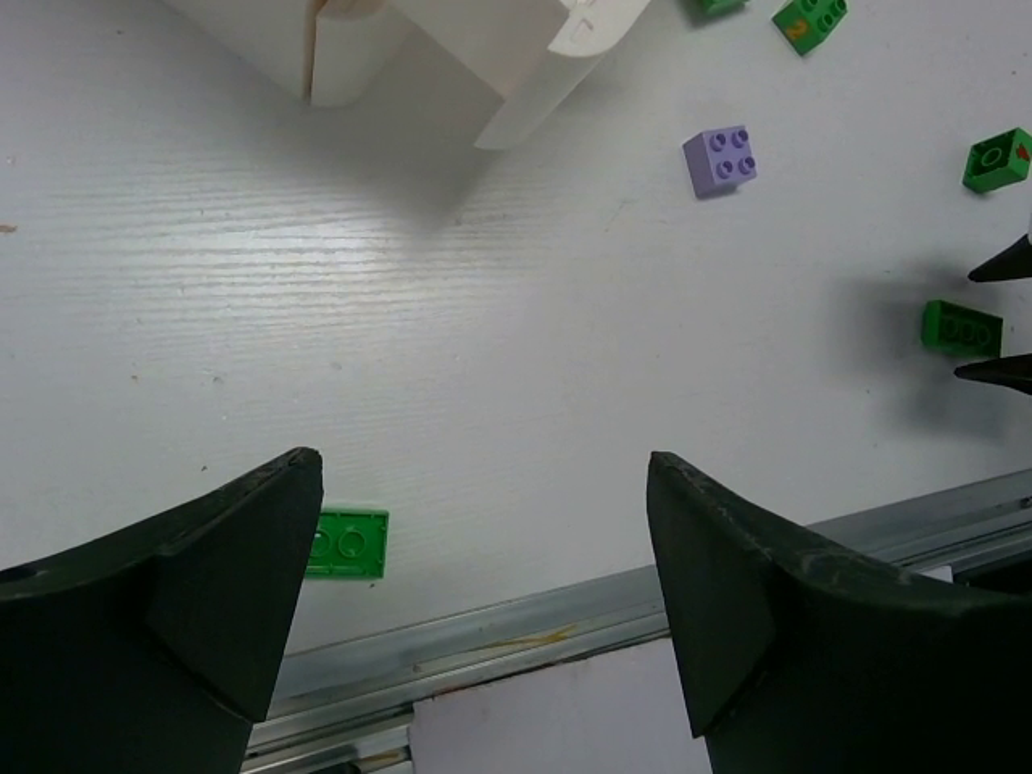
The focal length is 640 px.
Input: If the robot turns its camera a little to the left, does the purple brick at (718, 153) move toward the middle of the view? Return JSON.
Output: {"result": "no"}
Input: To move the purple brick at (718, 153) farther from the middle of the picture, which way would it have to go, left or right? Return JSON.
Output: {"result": "right"}
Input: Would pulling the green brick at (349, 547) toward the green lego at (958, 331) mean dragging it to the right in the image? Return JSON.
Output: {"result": "yes"}
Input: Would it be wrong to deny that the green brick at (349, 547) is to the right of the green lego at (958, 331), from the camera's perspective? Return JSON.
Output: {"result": "no"}
